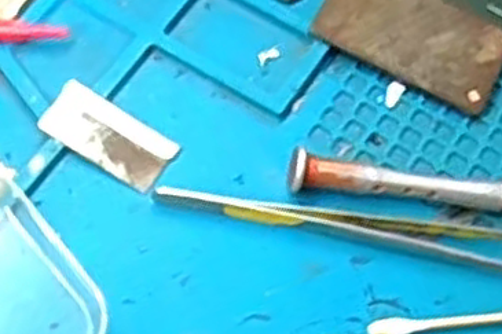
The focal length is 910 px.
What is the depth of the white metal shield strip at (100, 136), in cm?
27.8
